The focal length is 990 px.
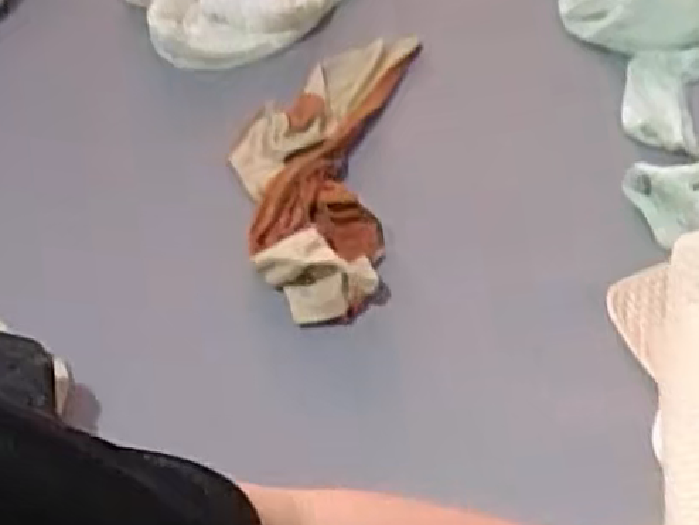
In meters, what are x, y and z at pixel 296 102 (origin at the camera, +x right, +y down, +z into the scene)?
(-0.076, -0.230, 1.436)

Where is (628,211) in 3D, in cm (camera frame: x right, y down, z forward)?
(36.0, -6.5, 126.5)

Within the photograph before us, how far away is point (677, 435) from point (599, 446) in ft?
0.46

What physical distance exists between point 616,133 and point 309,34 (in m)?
0.49

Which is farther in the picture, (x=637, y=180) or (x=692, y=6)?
(x=692, y=6)

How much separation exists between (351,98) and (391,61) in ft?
0.25

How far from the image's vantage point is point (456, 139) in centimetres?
138.2

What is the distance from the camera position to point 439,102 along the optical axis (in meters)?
1.42

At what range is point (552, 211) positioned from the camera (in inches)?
51.70

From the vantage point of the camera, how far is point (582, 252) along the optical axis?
4.170ft

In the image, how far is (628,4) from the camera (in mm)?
1415

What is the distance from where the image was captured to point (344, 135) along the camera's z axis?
1.32 metres

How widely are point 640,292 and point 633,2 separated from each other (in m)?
0.47

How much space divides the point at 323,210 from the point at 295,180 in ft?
0.28

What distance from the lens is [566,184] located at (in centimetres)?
133.0

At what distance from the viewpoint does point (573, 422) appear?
114.3 cm

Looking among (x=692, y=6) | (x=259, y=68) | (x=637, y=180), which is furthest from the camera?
(x=259, y=68)

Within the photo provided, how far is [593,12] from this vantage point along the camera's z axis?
1.44m

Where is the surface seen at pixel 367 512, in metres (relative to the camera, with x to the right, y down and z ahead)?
(0.008, 0.112, 0.438)

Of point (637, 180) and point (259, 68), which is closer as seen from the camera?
point (637, 180)

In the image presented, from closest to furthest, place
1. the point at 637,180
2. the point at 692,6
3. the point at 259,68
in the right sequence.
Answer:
the point at 637,180
the point at 692,6
the point at 259,68

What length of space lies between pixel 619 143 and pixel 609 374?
1.171 ft

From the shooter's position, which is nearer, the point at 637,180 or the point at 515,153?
the point at 637,180
